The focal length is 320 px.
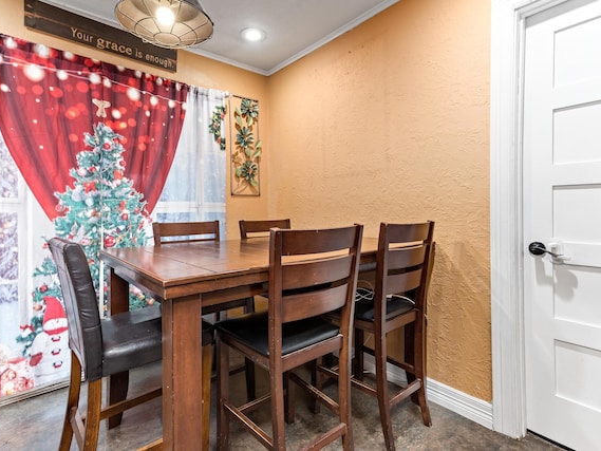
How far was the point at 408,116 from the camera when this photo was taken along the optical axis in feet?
6.67

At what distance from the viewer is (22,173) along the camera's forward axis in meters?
1.87

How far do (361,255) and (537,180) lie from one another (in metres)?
0.92

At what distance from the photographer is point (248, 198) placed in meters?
3.02

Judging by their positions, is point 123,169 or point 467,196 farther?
point 123,169

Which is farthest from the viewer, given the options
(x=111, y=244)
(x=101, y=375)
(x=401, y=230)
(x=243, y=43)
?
(x=243, y=43)

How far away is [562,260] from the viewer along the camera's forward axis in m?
1.53

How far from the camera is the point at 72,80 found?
2.04 m

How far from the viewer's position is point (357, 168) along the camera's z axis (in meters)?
2.35

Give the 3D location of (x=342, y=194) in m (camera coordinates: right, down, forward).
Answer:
(0.32, -0.23, 2.47)

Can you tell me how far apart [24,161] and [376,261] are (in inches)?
82.8

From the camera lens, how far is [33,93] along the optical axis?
190 centimetres

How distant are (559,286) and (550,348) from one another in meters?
0.29

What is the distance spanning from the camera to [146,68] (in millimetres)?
2398

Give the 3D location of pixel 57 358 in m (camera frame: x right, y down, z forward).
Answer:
(-1.52, 0.83, 1.97)

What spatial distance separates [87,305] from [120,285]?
0.57 meters

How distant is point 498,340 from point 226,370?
1.32 metres

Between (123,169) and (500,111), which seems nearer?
(500,111)

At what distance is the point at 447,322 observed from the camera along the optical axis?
1.86 m

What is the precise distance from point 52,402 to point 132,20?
213 centimetres

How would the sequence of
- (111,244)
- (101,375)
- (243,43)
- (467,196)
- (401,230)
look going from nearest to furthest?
(101,375)
(401,230)
(467,196)
(111,244)
(243,43)

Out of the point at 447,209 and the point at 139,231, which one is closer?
the point at 447,209

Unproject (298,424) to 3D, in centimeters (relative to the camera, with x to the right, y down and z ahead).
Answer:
(-1, 103, 168)
